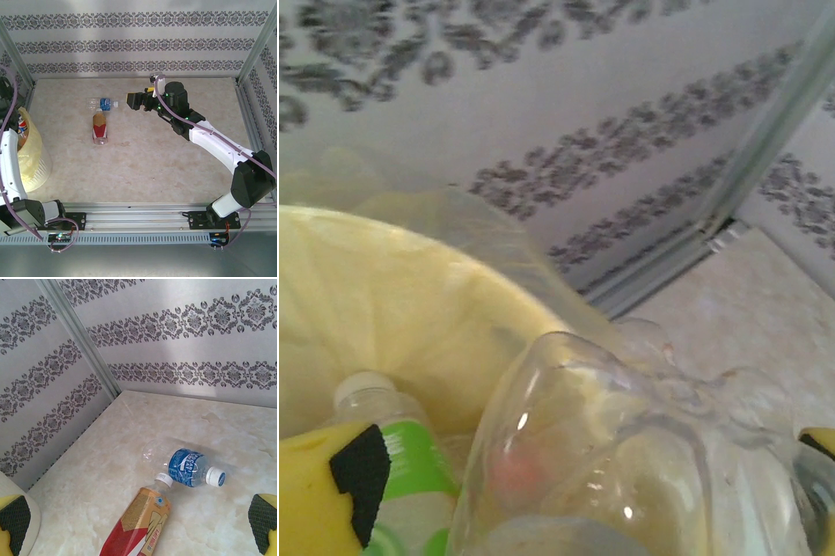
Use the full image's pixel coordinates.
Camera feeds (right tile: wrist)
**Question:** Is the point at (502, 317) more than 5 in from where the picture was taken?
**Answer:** Yep.

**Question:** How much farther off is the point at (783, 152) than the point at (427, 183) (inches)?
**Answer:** 11.1

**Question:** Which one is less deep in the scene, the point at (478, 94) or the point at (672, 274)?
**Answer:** point at (478, 94)

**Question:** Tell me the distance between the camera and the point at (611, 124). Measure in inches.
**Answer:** 12.0

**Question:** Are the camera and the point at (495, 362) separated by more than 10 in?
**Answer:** Nope.

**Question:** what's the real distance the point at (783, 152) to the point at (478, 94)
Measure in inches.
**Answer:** 17.1

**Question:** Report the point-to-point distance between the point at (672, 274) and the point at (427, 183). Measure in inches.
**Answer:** 14.5

